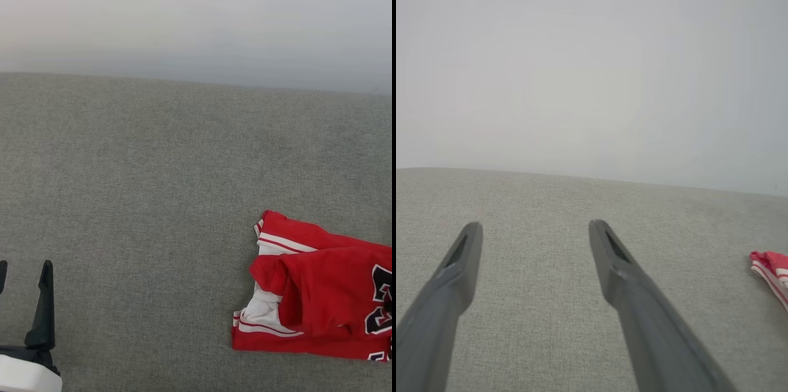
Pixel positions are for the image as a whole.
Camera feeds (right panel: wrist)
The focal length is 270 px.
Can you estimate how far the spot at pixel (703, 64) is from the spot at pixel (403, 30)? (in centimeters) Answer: 60.7 cm
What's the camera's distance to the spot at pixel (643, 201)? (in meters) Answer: 0.427 m
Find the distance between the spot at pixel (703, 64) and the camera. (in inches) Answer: 23.8 in
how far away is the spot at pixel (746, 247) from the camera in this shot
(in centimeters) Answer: 35.8 cm
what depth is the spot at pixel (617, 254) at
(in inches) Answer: 3.6 in
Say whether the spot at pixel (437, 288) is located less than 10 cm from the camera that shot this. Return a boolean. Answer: true
